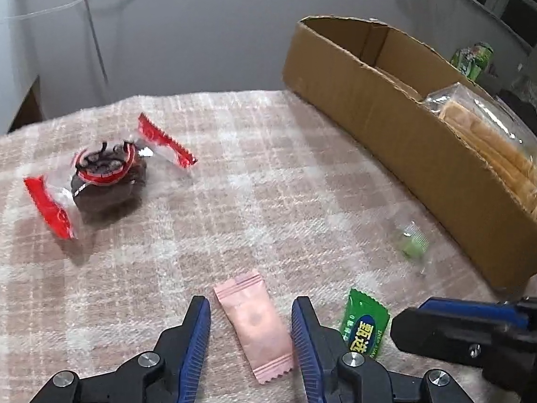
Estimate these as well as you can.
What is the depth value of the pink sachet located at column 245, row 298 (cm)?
12.7

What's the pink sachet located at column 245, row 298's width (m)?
0.020

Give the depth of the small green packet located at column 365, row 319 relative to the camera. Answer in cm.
12.6

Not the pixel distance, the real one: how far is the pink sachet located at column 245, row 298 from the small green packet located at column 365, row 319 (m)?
0.058

